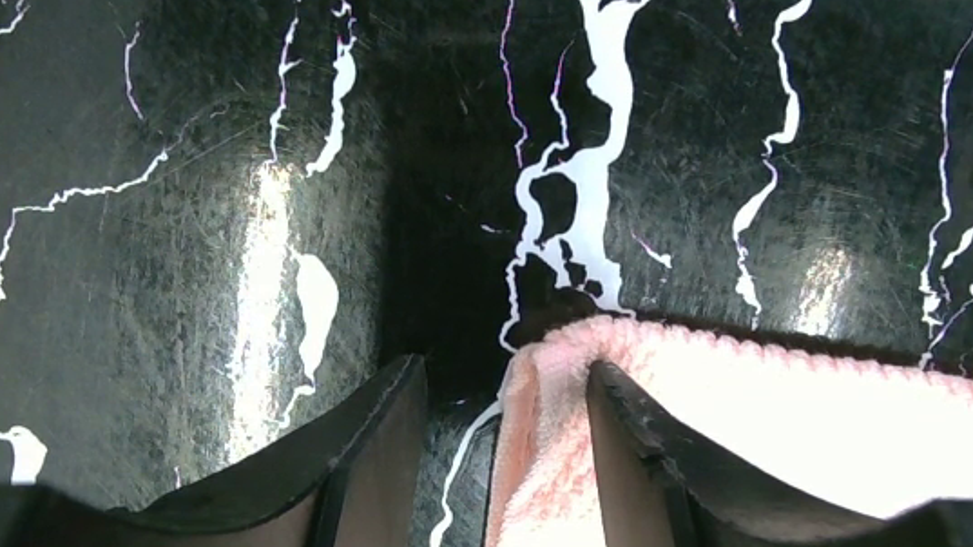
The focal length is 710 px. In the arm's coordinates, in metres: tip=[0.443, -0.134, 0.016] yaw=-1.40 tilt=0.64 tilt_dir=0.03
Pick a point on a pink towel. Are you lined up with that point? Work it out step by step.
Pink towel: at (879, 439)
Where the gripper would land if it went straight down: (503, 376)
Error right in the image ≈ 0.086 m
Error up in the image ≈ -0.016 m
Image right, in the arm's axes = (cos(yaw), sin(yaw)) = (cos(-1.40), sin(-1.40)) = (0.170, -0.985)
Image up, in the arm's axes = (-sin(yaw), cos(yaw)) = (0.985, 0.170)
Move = error right × image right + error up × image up = 0.086 × (0.170, -0.985) + (-0.016) × (0.985, 0.170) = (-0.001, -0.087) m
Goal = tip + move = (0.443, -0.134) + (-0.001, -0.087) = (0.442, -0.221) m
Length of the move = √((-0.001)² + (-0.087)²) = 0.087 m
Lined up (within 0.02 m)? 0.087 ≥ 0.02, so no
